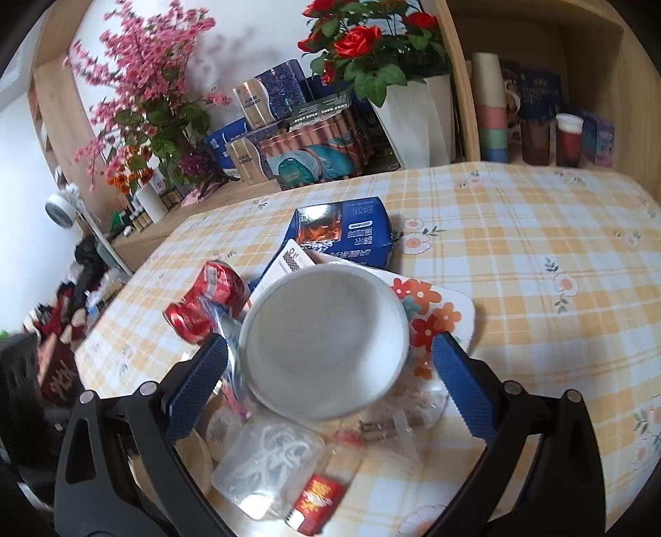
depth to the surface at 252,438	6.2in
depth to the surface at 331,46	12.4in
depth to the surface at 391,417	5.7in
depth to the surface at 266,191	26.8in
